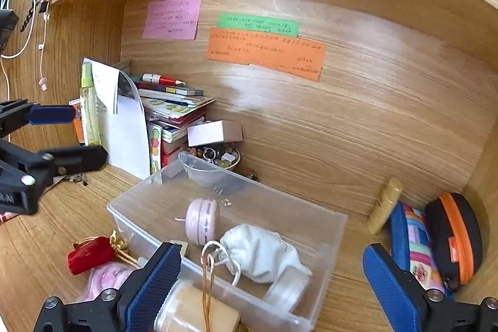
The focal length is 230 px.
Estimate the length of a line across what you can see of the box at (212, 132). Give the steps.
Physical size ≈ 9.5 cm
Edges: (187, 136), (241, 129)
Size in the image = √((241 - 187)² + (136 - 129)²) = 54 px
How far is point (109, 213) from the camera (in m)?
0.31
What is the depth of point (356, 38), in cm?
28.2
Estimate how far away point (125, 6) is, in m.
0.34
